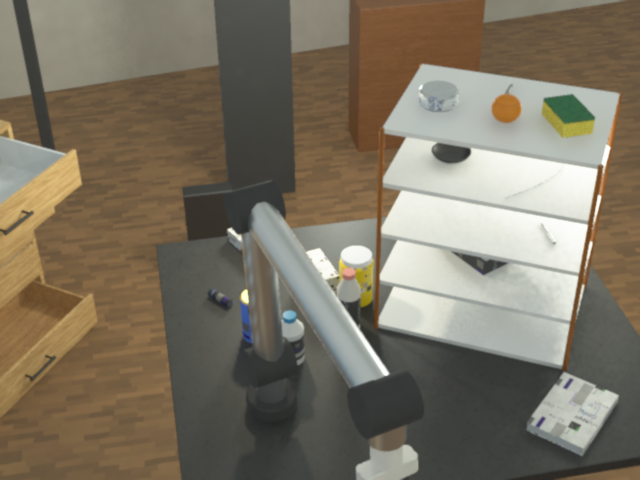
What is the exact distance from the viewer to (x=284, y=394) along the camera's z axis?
7.104ft

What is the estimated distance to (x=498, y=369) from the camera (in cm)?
228.2

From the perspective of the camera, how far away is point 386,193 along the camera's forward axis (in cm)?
424.3

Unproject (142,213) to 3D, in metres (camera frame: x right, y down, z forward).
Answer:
(-0.729, -0.109, 4.141)

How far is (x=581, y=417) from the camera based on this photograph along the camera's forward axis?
2130 millimetres

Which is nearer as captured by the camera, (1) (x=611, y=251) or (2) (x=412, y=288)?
(2) (x=412, y=288)

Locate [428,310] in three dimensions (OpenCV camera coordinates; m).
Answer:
(0.262, 0.170, 2.435)

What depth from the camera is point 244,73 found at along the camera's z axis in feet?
12.766

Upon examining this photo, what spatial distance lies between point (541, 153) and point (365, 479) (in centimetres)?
76.7

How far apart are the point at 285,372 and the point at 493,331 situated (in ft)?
1.813

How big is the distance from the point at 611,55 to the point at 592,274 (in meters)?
3.036

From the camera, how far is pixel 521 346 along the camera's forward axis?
91.64 inches

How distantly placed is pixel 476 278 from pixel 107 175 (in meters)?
2.455

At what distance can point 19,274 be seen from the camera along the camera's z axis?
135.96 inches

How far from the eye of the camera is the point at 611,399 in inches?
85.52

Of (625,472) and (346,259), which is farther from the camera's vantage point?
(625,472)

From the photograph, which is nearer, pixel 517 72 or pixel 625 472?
pixel 625 472
